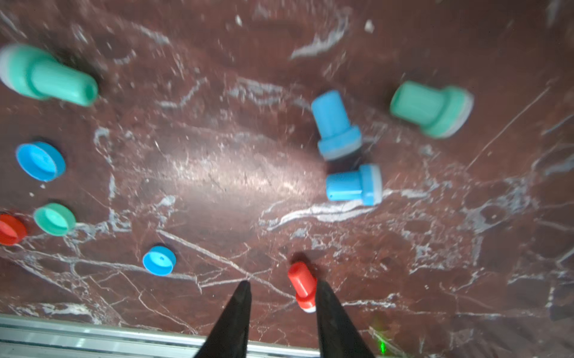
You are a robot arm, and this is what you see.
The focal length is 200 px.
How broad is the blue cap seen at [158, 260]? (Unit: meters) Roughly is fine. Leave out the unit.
0.03
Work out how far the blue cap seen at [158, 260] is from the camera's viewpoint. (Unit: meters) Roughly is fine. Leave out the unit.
0.19
